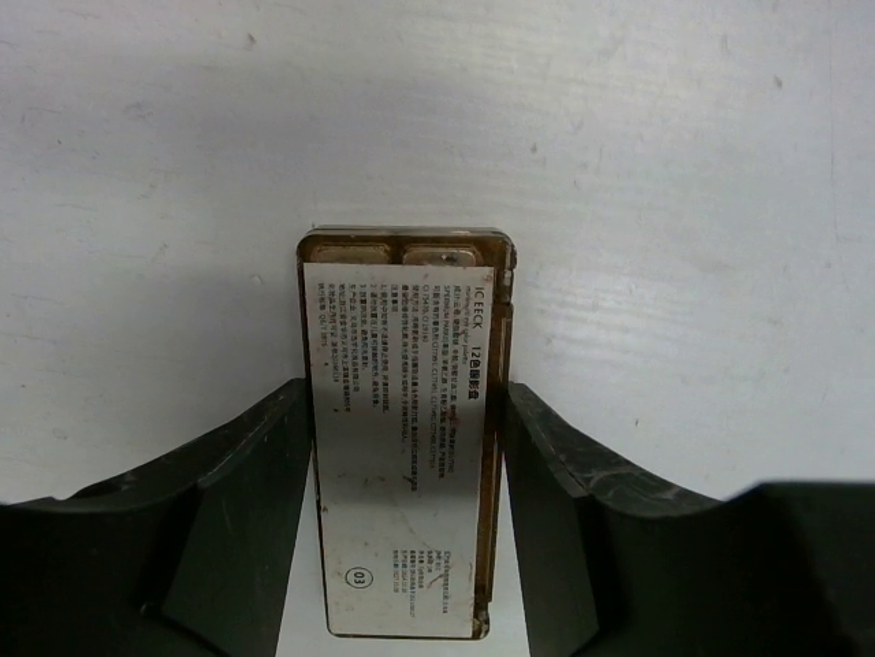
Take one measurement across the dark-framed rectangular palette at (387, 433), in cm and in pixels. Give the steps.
True size ~ 4.9 cm
Endpoints: (311, 432), (500, 435)
Size in pixels = sqrt((500 - 311)**2 + (435 - 432)**2) = 189 px
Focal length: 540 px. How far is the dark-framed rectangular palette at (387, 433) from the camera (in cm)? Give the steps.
Depth = focal length * true size / size in pixels = 540 * 4.9 / 189 = 14.0 cm
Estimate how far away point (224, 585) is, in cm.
8.5
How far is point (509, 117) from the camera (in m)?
0.126
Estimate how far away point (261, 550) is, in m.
0.103
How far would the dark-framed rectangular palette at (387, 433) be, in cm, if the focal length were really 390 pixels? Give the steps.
Depth = focal length * true size / size in pixels = 390 * 4.9 / 189 = 10.1 cm
